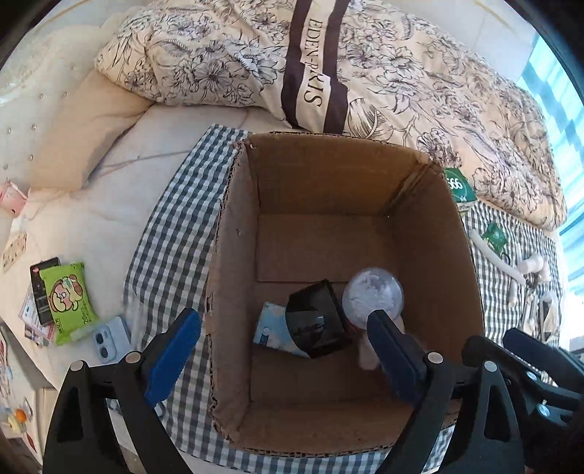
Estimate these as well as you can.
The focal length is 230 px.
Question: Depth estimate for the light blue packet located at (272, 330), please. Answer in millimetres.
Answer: approx. 237 mm

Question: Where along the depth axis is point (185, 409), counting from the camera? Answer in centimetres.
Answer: approx. 21.0 cm

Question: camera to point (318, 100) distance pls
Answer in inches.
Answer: approx. 13.1 in

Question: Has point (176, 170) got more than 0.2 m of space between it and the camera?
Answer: yes

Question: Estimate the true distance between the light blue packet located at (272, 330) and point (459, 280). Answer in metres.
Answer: approx. 0.204 m

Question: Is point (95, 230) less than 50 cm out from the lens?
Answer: yes

